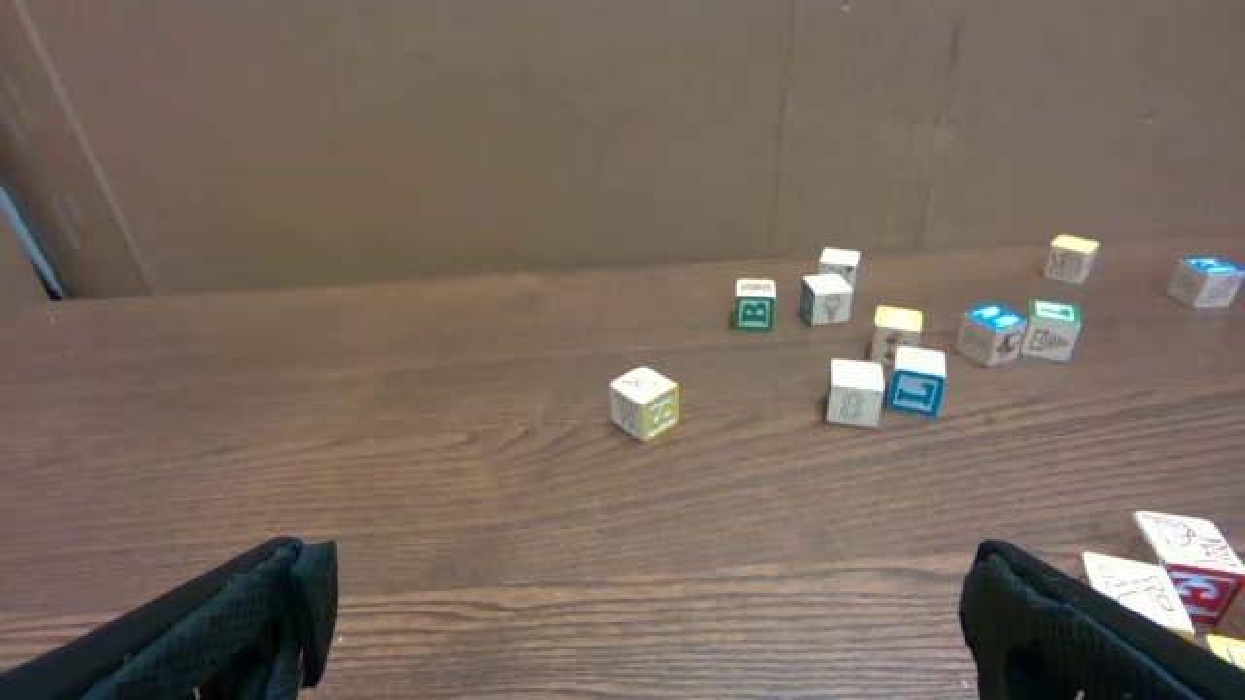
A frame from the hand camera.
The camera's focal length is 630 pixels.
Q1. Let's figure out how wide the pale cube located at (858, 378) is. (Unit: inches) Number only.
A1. 1.2

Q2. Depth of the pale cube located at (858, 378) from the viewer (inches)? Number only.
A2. 15.0

